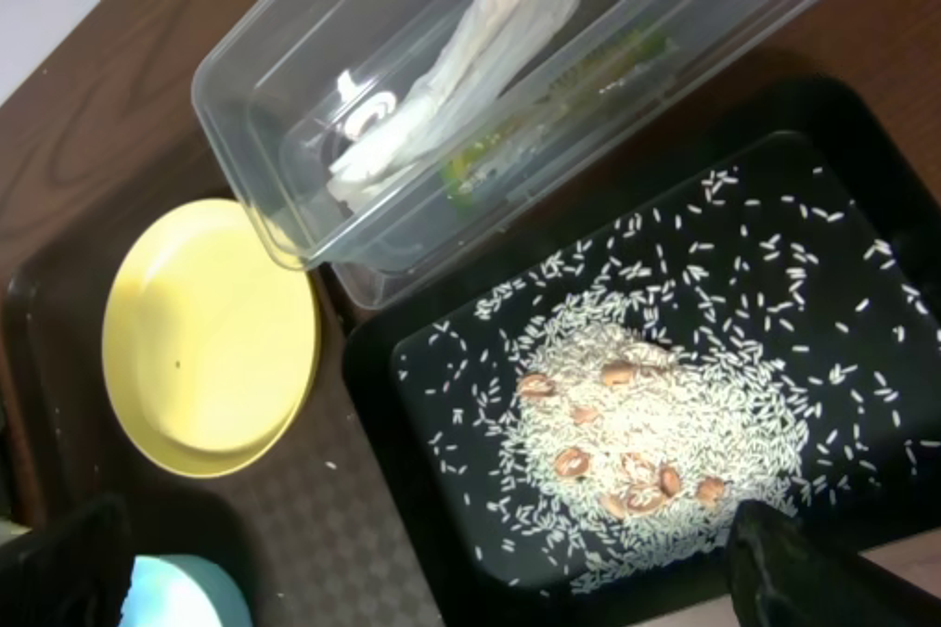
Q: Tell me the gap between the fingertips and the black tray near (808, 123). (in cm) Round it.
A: 28 cm in a straight line.
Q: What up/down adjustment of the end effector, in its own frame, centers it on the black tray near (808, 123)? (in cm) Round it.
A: Shift 4 cm up.
